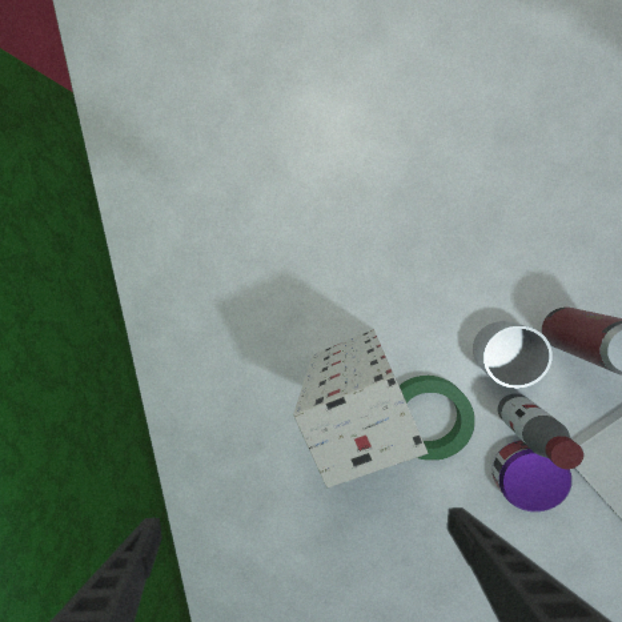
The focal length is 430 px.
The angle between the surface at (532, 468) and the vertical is 90°.
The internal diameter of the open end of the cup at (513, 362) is 68 millimeters.
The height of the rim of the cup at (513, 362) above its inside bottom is 46 millimeters.
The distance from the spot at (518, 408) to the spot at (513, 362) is 61 millimeters.
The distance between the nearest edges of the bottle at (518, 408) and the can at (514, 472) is 19 millimeters.
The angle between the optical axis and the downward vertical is 8°.
